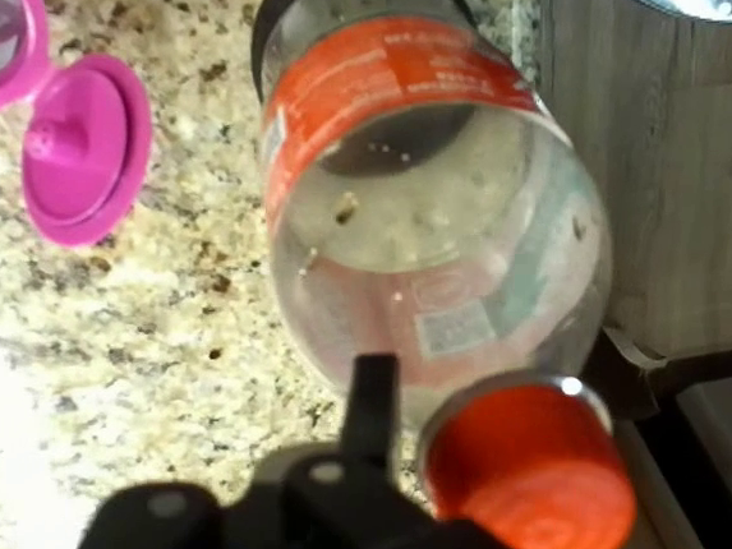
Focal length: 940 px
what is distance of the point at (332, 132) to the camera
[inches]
The point at (332, 132) sits about 7.9 inches away.
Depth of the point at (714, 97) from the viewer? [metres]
It's roughly 1.385 metres from the lens.
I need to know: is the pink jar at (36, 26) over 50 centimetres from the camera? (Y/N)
N.
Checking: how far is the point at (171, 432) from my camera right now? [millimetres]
The point at (171, 432) sits about 412 millimetres away.
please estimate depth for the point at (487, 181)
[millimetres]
Maybe 193 millimetres.
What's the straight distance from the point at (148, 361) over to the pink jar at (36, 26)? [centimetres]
About 15.8 centimetres apart.
